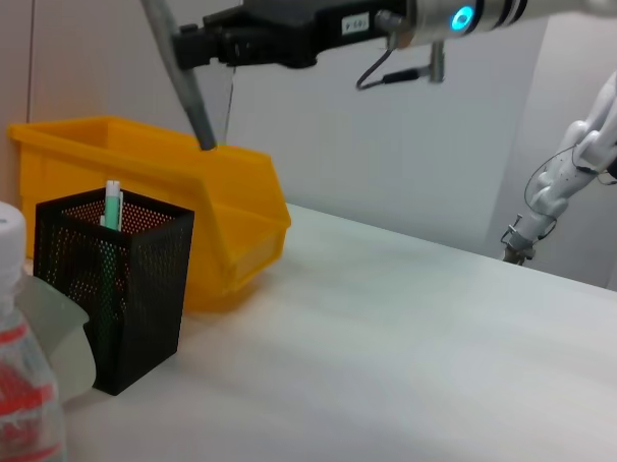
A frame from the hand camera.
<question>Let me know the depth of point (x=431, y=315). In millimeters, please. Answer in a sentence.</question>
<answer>Point (x=431, y=315) lies at roughly 609 mm from the camera.</answer>
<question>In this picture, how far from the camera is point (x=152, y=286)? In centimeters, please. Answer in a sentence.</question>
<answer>The camera sees point (x=152, y=286) at a depth of 39.3 cm.</answer>
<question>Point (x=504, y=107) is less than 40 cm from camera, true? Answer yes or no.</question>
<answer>no</answer>
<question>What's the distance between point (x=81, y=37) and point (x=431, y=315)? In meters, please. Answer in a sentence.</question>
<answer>Taking depth into account, point (x=81, y=37) and point (x=431, y=315) are 0.422 m apart.</answer>
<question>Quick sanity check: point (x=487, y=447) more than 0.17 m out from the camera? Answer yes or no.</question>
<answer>yes</answer>
